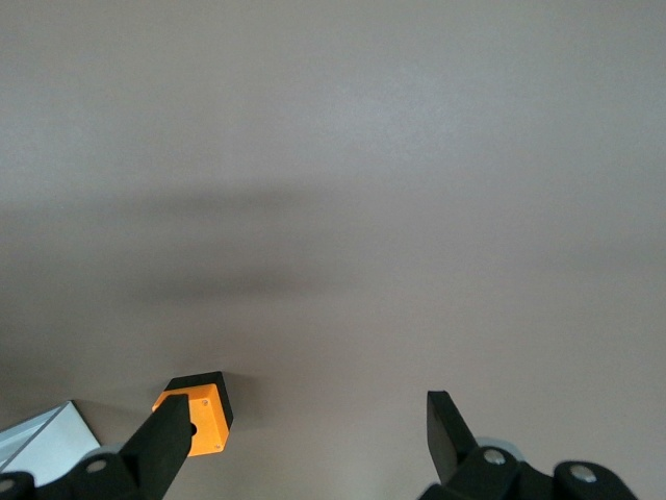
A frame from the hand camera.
**Is point [282, 136] less than 36 cm out from the lens? (Y/N)**
N

**For this image, determine the depth of point [27, 295]. Tell me briefly.**
Approximately 51.0 cm.

**Depth reading at point [46, 165]? Tell me briefly.**
About 47.2 cm.

**Is the gap between the camera and point [561, 171] smaller than 99 cm? (Y/N)**
Y

**From the camera's viewpoint, is point [36, 73] closer in than point [85, 441]? (Y/N)**
Y

**Depth estimate for point [88, 57], please. Tell me briefly.**
Somewhere near 44.5 cm.

